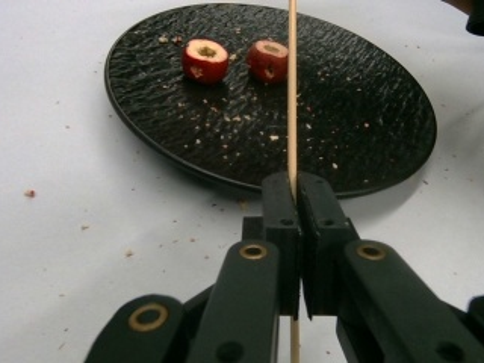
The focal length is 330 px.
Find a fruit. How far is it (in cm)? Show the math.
Location: (206, 61)
Edges: (182, 62), (227, 62)
Apparent span = 227 - 182 = 45 px
Actual span ~ 2.8 cm
Depth = focal length * actual span / apparent span = 330 * 2.8 / 45 = 20.5 cm
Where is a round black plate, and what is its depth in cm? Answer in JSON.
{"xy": [215, 126], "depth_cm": 18.4}
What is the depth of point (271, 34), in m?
0.27
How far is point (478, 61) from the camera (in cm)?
34.0
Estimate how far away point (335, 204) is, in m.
0.08
